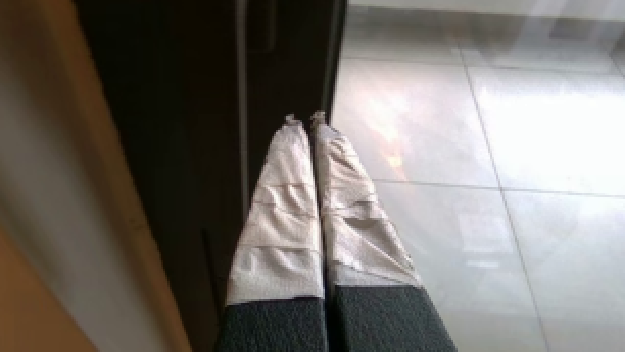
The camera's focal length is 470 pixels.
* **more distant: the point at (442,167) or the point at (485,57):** the point at (485,57)
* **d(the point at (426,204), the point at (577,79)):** 0.87m
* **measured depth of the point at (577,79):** 1.81m
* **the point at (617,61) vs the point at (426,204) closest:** the point at (426,204)
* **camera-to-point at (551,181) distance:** 1.53m
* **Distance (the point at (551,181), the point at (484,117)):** 0.30m
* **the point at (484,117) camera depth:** 1.67m
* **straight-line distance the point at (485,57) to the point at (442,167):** 0.58m
